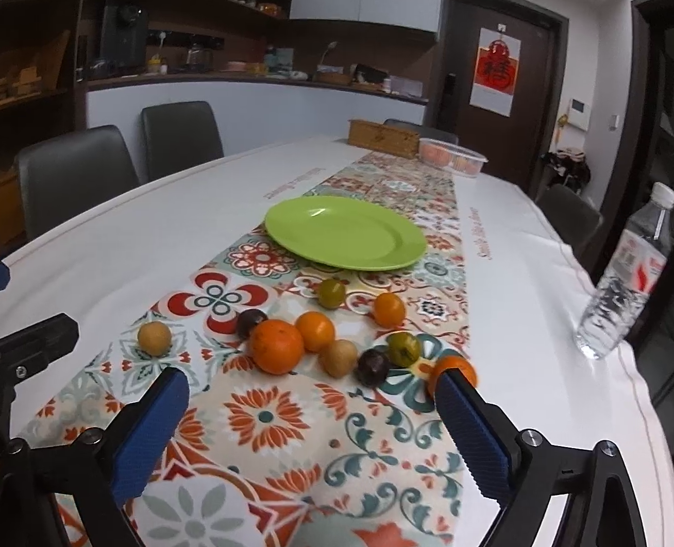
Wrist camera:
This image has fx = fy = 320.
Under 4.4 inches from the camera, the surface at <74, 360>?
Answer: No.
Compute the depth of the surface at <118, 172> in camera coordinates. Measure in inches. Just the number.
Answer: 29.4
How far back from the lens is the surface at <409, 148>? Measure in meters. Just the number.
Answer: 1.063
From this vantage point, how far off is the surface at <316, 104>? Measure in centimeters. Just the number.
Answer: 197.2
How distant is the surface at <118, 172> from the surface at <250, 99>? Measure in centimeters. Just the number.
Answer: 100.0
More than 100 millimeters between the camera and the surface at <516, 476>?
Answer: No.
